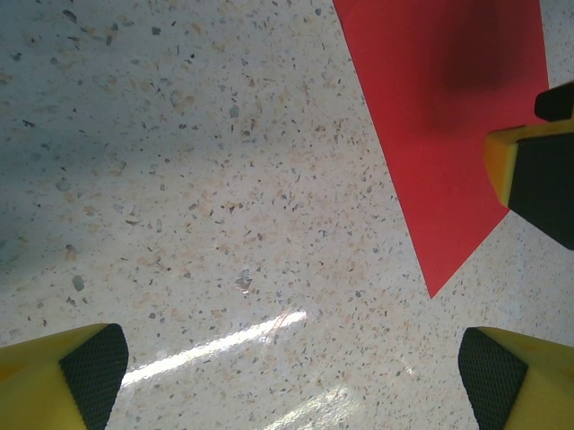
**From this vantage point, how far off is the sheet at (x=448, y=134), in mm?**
221 millimeters

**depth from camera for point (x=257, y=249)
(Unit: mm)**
156 millimeters

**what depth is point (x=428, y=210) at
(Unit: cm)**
21.9 centimeters

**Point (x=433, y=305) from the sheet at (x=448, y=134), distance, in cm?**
11.4 centimeters

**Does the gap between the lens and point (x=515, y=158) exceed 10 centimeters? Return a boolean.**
True

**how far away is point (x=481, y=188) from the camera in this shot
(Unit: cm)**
25.0 centimeters

